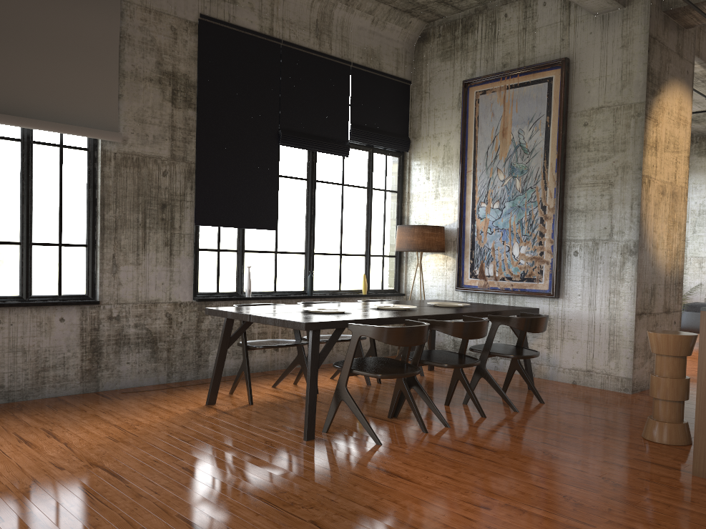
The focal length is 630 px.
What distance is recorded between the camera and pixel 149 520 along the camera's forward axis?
11.8ft

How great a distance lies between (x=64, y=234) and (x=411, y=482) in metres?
4.58

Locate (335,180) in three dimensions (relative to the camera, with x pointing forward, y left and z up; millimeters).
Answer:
(9346, 252, 1231)

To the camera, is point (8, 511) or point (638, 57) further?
point (638, 57)

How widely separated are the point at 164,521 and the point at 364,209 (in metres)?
6.70

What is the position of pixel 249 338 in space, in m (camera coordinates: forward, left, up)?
(8.26, 1.35, -0.97)

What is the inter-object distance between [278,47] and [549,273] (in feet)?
15.3

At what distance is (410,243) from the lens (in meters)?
9.25

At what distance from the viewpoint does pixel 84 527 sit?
11.4ft

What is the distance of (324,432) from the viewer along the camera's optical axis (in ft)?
18.2

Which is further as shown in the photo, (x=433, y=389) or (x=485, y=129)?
(x=485, y=129)

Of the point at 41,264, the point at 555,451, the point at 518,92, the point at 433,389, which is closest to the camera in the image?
the point at 555,451

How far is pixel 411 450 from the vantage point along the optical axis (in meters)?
5.10

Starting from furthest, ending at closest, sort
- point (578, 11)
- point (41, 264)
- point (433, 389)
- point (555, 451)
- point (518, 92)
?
point (518, 92) → point (578, 11) → point (433, 389) → point (41, 264) → point (555, 451)

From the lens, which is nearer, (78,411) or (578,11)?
(78,411)

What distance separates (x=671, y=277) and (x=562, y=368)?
187cm

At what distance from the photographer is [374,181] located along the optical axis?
989cm

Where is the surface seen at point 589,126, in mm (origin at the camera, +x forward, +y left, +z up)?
(8102, -2993, 1744)

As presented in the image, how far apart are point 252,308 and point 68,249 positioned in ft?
6.91

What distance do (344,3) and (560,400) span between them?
609cm

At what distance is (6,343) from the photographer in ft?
20.6

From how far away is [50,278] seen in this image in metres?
6.64

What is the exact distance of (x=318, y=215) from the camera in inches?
360
